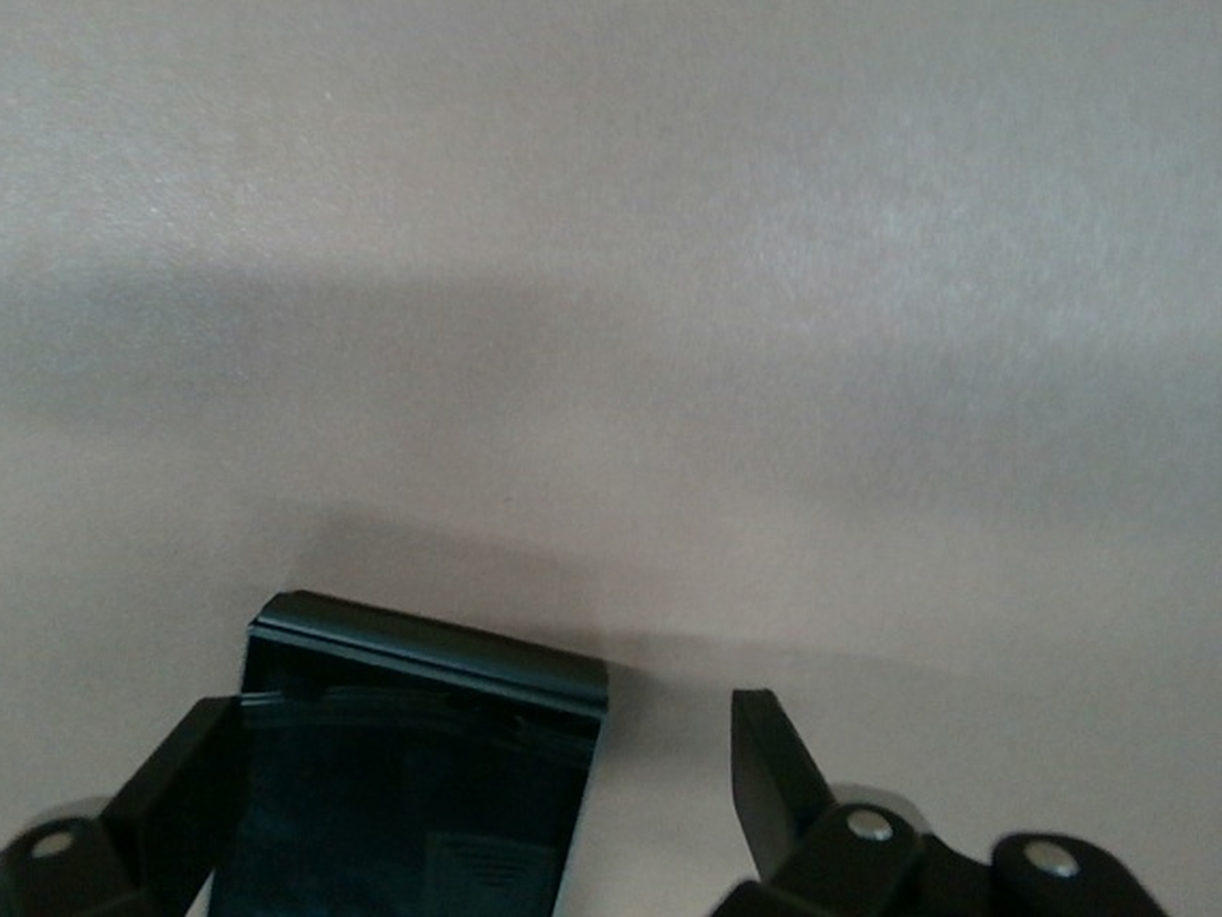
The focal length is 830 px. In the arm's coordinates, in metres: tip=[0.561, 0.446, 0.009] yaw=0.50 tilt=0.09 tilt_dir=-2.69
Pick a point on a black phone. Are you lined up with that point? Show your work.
Black phone: at (424, 789)
Where the gripper would land: (489, 708)
Offset right in the picture ≈ -0.010 m
Offset up in the picture ≈ -0.010 m
Picture right, in the arm's axes = (cos(yaw), sin(yaw)) = (cos(0.50), sin(0.50)) = (0.878, 0.479)
Picture up, in the arm's axes = (-sin(yaw), cos(yaw)) = (-0.479, 0.878)
Move = offset right × picture right + offset up × picture up = -0.010 × (0.878, 0.479) + (-0.010) × (-0.479, 0.878) = (-0.004, -0.014) m
Goal = tip + move = (0.561, 0.446) + (-0.004, -0.014) = (0.557, 0.432) m
Distance to move = √((-0.004)² + (-0.014)²) = 0.015 m
Lined up (within 0.02 m)? 0.015 < 0.02, so yes
